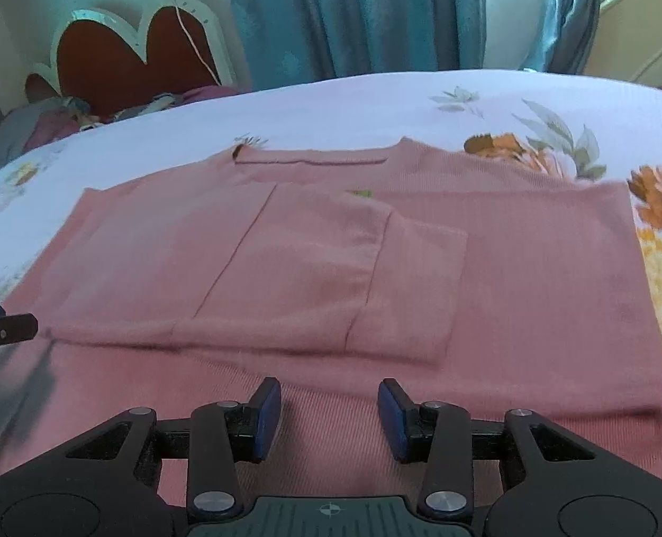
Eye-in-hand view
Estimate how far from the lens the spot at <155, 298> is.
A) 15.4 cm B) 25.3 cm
B)
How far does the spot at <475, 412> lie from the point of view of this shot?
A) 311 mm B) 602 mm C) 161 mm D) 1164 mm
C)
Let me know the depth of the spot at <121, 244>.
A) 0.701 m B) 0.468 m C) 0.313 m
C)
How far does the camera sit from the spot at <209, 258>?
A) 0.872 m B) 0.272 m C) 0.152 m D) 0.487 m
B)
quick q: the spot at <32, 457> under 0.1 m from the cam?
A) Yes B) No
B)
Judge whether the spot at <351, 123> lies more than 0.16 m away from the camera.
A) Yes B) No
A)
